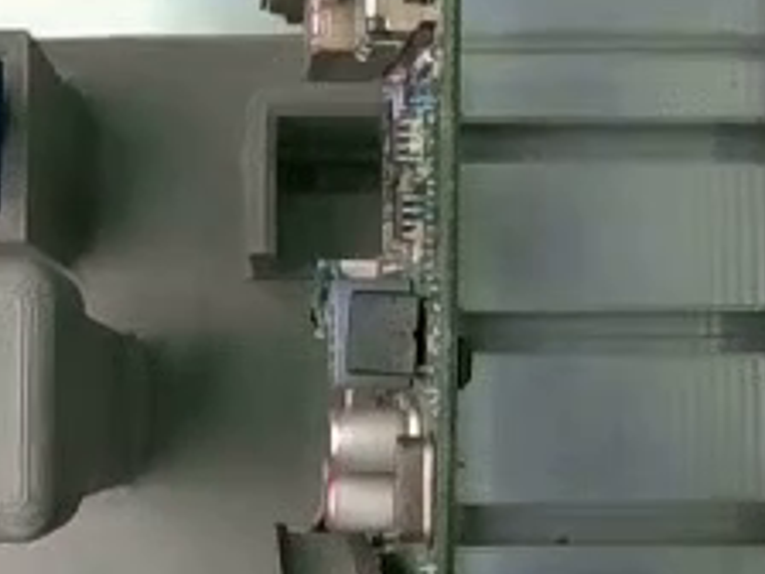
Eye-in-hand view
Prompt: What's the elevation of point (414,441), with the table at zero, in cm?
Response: about 13.2cm

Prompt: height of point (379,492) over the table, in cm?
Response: about 12.7cm

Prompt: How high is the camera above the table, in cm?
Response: about 27.7cm

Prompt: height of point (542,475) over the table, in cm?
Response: about 0.0cm

